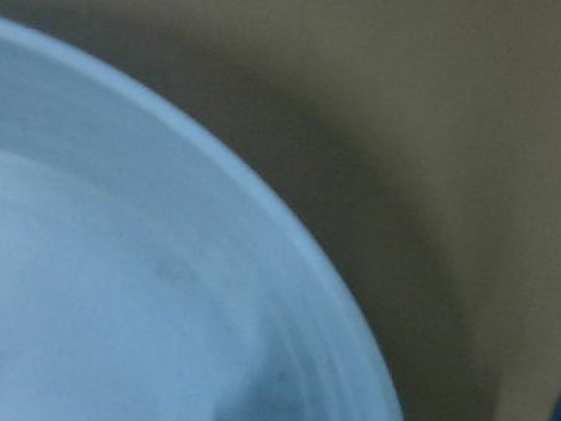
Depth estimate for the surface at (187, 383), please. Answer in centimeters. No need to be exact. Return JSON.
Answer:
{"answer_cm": 16}
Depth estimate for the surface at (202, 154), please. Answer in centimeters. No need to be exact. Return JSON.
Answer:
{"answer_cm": 12}
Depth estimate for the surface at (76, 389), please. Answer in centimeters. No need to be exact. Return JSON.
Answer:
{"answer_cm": 16}
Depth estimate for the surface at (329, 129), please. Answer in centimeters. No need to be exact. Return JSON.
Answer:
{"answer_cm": 14}
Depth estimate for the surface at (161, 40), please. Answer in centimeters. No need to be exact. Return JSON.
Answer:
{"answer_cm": 14}
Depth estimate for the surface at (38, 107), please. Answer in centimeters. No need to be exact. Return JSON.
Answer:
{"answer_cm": 13}
